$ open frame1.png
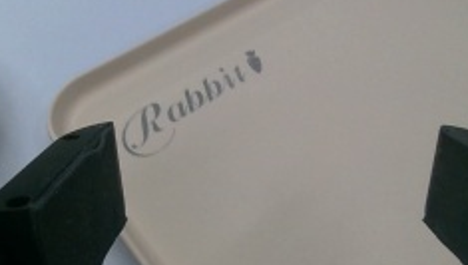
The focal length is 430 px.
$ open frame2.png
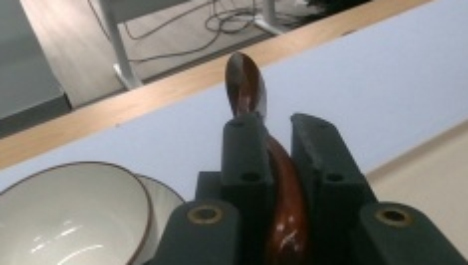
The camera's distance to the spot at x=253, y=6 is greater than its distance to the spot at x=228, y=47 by 0.365 m.
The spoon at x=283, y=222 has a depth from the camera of 0.086 m.
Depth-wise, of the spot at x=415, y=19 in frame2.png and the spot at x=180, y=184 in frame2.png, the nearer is the spot at x=180, y=184 in frame2.png.
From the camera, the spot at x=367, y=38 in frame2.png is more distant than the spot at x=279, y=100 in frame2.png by 0.088 m.
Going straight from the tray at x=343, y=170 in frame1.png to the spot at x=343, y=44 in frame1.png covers 0.097 m.
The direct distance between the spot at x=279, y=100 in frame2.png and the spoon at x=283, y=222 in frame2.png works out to 0.381 m.
